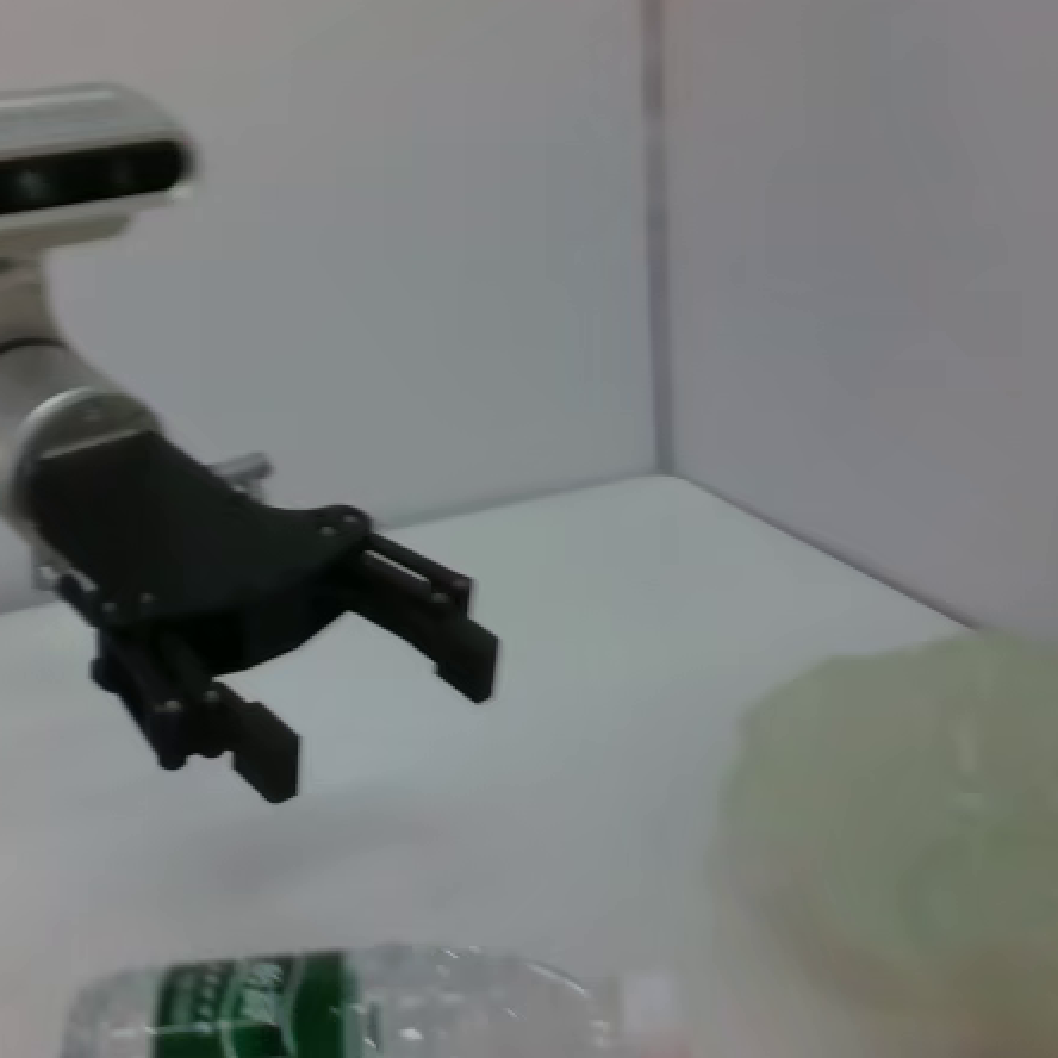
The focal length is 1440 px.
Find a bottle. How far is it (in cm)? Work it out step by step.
Pixel: (341, 1028)
Opposite edges: (67, 1021), (604, 1021)
Size in the image = 604 − 67 = 537 px
True size ≈ 15.4 cm
Distance = focal length × true size / size in the image = 1440 × 15.4 / 537 = 41.3 cm
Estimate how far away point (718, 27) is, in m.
0.823
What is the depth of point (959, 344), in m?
0.686
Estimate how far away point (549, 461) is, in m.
0.972
